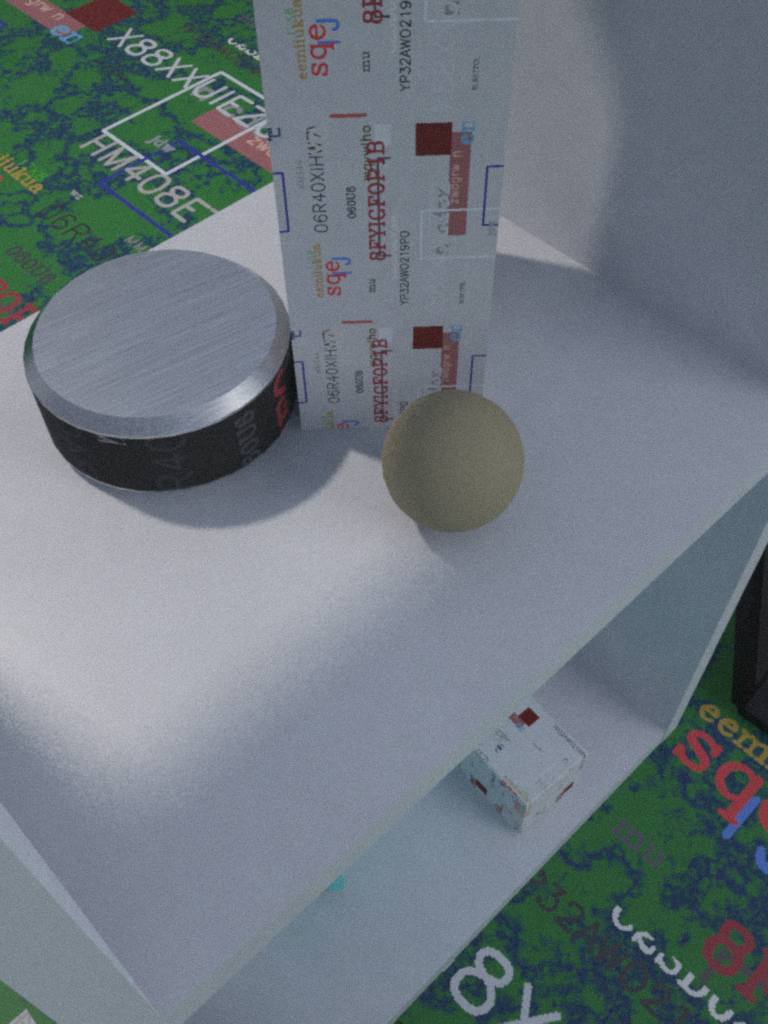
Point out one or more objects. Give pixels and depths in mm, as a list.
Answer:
- ball (453,461): 288 mm

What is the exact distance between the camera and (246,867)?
25.9cm

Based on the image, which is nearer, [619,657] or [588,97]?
[588,97]

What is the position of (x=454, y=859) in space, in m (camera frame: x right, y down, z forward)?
(0.035, 0.174, 0.514)

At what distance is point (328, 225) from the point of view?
0.279m

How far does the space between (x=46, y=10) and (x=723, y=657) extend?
3.048 feet

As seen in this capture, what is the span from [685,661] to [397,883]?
0.178 meters

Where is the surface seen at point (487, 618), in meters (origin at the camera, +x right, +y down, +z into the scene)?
(0.030, 0.031, 0.301)

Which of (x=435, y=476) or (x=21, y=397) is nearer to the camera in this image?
(x=435, y=476)

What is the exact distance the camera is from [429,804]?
0.531 meters

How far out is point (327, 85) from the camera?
247 mm

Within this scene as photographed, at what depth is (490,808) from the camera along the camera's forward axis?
0.529 meters

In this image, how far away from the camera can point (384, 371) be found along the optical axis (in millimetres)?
325

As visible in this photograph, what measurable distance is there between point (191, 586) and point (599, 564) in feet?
0.405

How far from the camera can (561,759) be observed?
504mm

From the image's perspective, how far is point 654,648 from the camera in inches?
20.21

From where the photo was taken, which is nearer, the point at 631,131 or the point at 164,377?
the point at 164,377

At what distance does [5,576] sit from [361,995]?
0.282m
